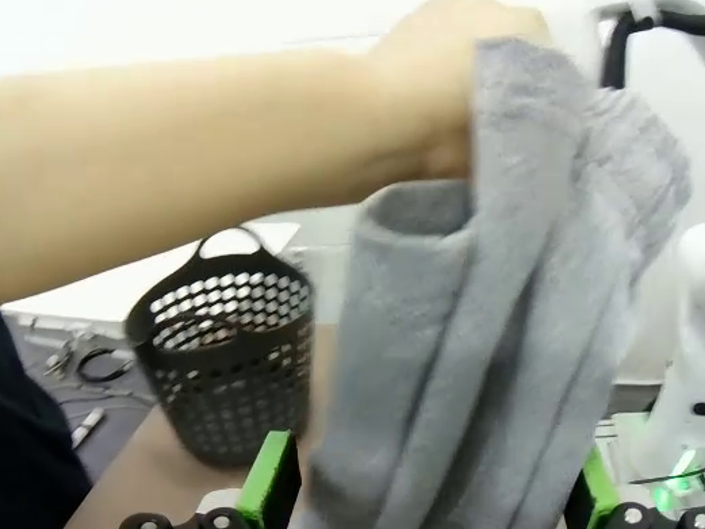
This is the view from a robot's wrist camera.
Depth to pixel (x=429, y=425), please. In cm, please. Reply in plain English.
Depth: 10.1 centimeters.

Is pixel (x=324, y=34) in excess of 89 centimeters from the lens?
Yes

How far away from the viewer does pixel (x=466, y=398) sit (cm)? Reply in plain English.
9.9 centimeters from the camera.

